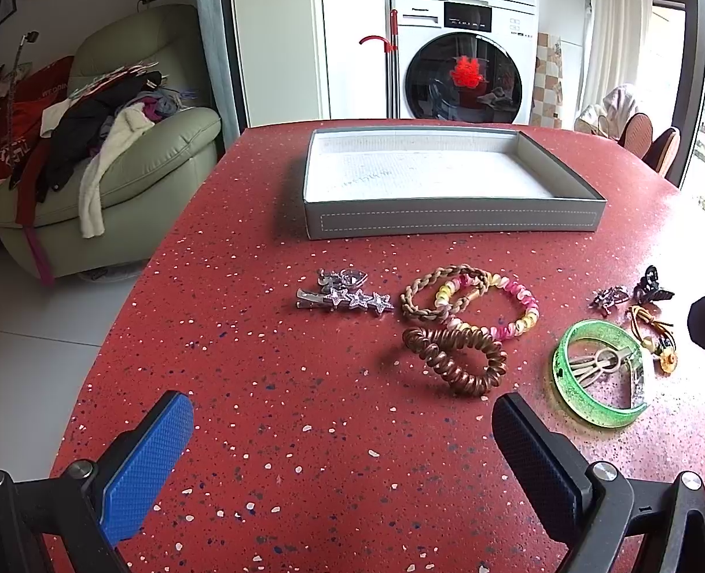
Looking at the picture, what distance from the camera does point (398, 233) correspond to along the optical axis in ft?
0.974

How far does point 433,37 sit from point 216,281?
4.377 feet

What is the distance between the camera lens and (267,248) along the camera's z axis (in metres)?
0.297

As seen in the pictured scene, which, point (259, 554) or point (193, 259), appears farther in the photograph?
point (193, 259)

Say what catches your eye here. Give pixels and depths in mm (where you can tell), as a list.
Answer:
- pink-yellow bead bracelet (487, 303)
- red speckled table (337, 502): 142 mm
- star hair clip (346, 297): 232 mm
- brown coil tie (459, 361)
- empty grey tray (452, 220): 290 mm
- green bangle (597, 372)

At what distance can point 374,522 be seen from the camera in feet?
0.439

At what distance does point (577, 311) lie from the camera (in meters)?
0.224

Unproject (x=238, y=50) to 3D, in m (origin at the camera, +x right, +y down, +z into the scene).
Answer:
(-0.366, -0.773, 0.940)

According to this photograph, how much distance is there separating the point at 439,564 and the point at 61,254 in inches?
53.33

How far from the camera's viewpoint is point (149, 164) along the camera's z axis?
839 mm

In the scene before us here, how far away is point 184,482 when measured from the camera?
14.8 cm

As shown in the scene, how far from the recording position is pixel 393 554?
0.399 ft

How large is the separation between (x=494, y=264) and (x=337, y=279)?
12.4 centimetres

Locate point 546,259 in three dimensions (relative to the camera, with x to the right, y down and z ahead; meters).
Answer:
(0.164, -0.023, 0.270)

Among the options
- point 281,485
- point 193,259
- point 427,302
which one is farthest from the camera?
point 193,259

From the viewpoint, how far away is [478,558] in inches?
4.54

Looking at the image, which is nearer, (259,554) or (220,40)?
(259,554)

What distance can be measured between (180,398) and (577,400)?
192mm
